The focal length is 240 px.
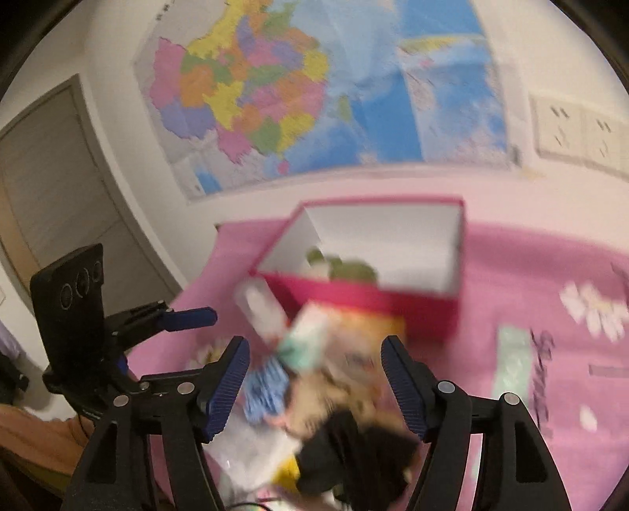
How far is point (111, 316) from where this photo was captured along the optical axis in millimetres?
174

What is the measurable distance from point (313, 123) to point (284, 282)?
10.67 inches

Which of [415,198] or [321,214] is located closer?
[415,198]

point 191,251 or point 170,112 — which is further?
point 191,251

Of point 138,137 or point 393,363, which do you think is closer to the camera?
point 393,363

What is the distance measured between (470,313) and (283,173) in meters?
0.424

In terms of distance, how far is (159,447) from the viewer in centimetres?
23.6

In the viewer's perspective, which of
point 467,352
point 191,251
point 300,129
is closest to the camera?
point 467,352

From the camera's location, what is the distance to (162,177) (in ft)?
2.467

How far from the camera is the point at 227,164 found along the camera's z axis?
52.6 cm

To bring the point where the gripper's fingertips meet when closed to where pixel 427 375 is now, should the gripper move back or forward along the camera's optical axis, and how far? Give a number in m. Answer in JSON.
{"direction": "back", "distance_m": 0.048}

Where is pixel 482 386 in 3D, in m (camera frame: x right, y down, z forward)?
(0.178, 0.117, 0.194)

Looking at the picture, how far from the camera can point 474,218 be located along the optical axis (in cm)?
31.6

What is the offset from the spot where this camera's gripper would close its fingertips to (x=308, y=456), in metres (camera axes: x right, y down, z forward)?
(-0.007, 0.112, 0.031)

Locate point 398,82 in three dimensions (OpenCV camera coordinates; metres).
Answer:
(0.113, -0.266, 0.238)

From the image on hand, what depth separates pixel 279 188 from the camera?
50.1 centimetres

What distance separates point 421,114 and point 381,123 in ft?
0.206

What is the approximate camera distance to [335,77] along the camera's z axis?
0.272 m

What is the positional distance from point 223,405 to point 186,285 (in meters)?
1.653

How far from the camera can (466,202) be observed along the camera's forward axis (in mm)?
308

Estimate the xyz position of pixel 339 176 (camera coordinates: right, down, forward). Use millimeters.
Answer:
(41, -179, 407)

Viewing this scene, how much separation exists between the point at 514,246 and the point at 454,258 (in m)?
0.104

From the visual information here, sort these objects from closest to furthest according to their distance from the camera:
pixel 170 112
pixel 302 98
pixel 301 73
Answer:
pixel 301 73
pixel 302 98
pixel 170 112

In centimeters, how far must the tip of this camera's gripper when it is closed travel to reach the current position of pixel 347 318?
14.3

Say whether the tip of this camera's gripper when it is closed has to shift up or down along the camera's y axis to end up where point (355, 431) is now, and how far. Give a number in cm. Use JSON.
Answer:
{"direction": "down", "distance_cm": 8.7}

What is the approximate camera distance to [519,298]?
0.248m

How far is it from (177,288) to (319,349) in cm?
152.7
